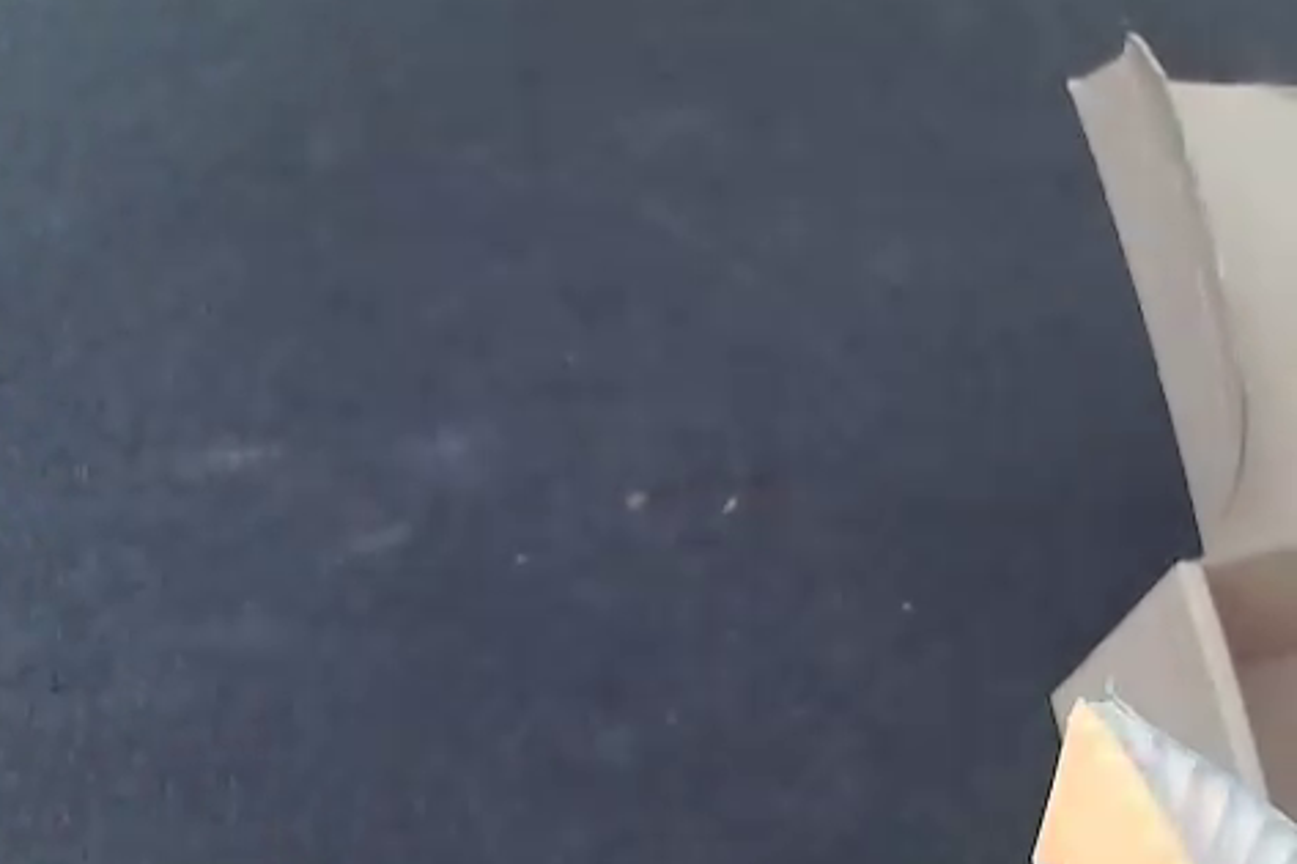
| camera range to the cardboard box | 0.32 m |
